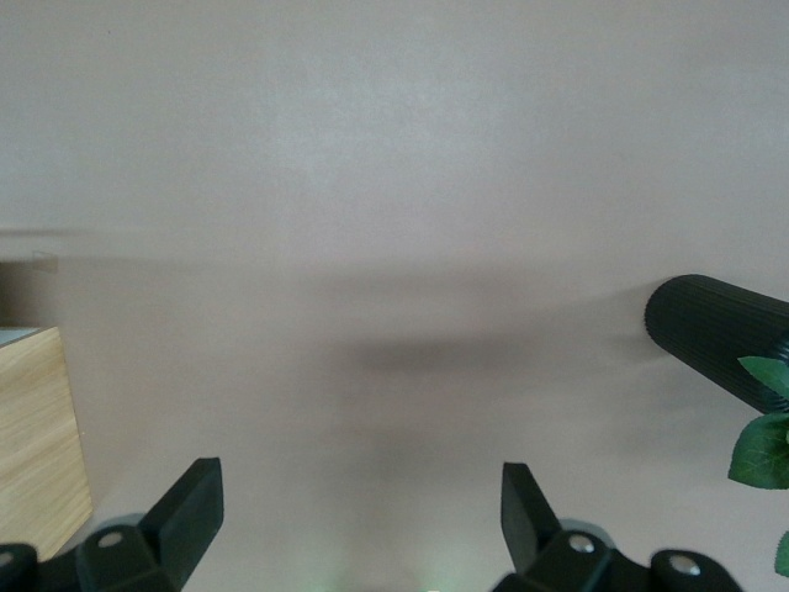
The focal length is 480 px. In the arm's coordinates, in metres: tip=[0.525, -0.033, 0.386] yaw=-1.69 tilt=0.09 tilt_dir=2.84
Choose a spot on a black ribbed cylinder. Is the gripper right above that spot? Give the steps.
Black ribbed cylinder: pixel (708, 321)
Going straight down, the gripper lands at: (390, 281)
Offset right in the picture: about 0.301 m
Offset up in the picture: about -0.022 m
Picture right, in the arm's axes = (cos(yaw), sin(yaw)) = (cos(-1.69), sin(-1.69)) = (-0.119, -0.993)
Picture up, in the arm's axes = (-sin(yaw), cos(yaw)) = (0.993, -0.119)
Move = offset right * picture right + offset up * picture up = 0.301 * (-0.119, -0.993) + (-0.022) * (0.993, -0.119) = (-0.058, -0.296) m
New position = tip + move = (0.525, -0.033) + (-0.058, -0.296) = (0.467, -0.329) m
Distance to move = sqrt((-0.058)^2 + (-0.296)^2) = 0.302 m
Lined up (within 0.02 m)? 0.302 >= 0.02, so no
